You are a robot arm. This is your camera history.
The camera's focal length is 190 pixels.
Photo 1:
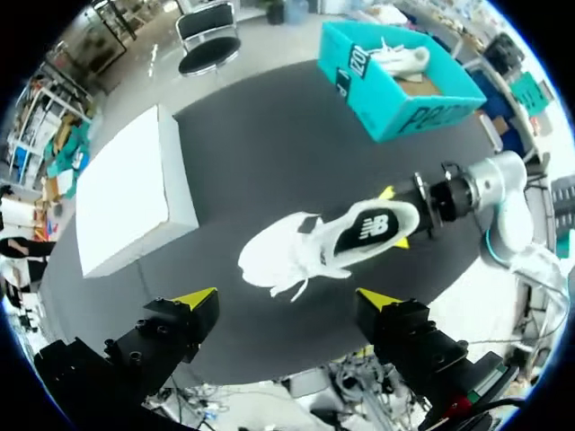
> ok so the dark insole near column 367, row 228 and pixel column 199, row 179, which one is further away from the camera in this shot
pixel column 199, row 179
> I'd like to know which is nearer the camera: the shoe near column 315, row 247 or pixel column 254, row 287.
shoe near column 315, row 247
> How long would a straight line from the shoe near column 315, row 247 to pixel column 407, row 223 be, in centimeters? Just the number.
15.1
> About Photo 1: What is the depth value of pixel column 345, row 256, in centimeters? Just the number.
28.1
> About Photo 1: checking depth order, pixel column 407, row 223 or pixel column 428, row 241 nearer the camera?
pixel column 407, row 223
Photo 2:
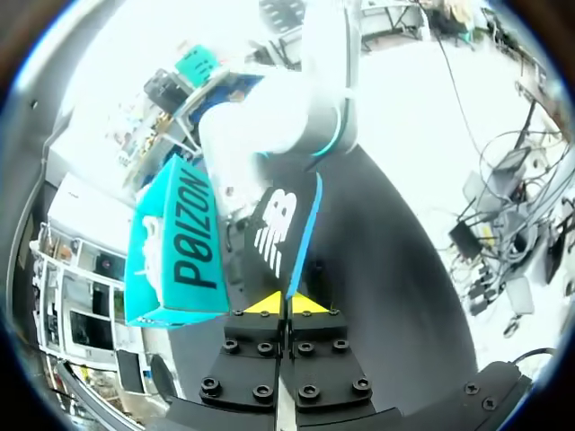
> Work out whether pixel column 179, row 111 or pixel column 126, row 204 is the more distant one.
pixel column 126, row 204
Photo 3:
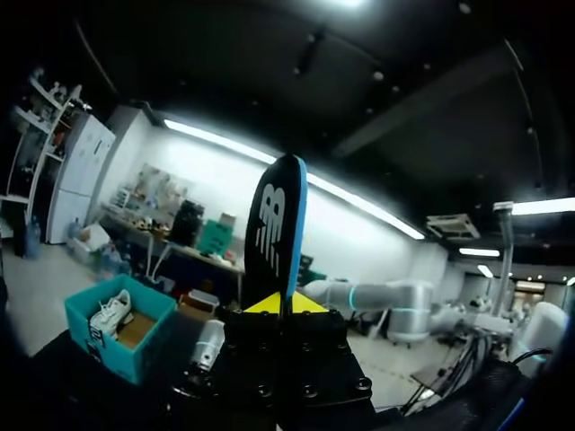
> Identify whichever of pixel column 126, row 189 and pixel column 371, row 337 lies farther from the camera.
pixel column 371, row 337
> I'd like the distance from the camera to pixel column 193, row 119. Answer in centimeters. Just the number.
257.1
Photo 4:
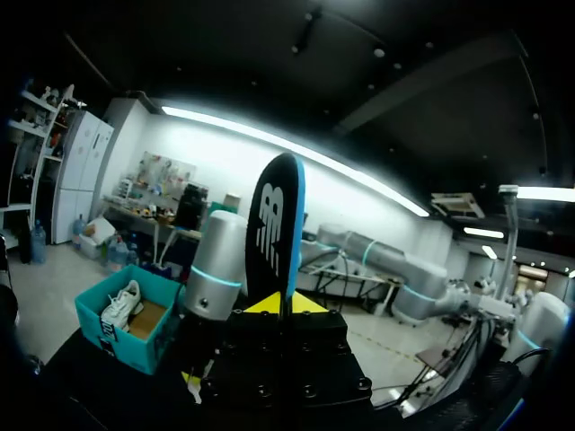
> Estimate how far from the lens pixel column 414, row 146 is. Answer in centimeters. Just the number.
271.2
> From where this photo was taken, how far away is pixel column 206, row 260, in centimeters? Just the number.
28.7
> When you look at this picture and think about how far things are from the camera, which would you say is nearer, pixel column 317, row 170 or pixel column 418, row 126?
pixel column 418, row 126
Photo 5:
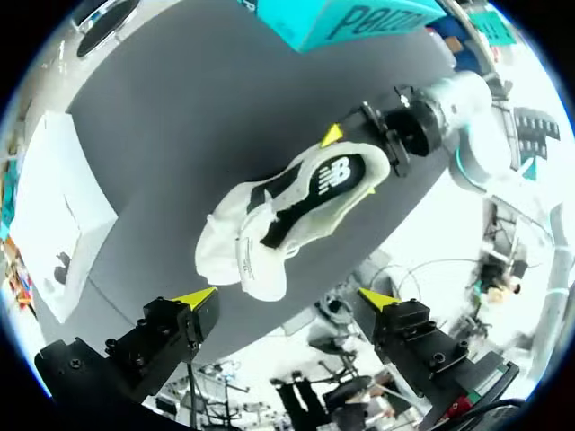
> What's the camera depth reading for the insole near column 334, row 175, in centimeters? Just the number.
25.3
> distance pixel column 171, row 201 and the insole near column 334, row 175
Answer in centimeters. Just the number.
24.6
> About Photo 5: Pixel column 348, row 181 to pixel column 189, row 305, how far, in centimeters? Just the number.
24.3
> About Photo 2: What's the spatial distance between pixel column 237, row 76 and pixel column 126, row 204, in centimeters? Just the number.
265.8
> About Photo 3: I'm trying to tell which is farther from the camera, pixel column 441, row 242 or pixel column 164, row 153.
pixel column 441, row 242
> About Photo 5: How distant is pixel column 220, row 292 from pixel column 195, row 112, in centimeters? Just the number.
30.1
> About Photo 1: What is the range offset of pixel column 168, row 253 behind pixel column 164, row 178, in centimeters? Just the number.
8.1
